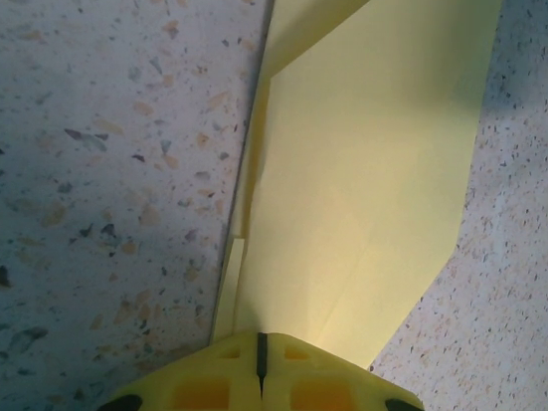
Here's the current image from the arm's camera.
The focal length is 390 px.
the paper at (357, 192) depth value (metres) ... 0.11
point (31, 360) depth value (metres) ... 0.06
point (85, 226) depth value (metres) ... 0.07
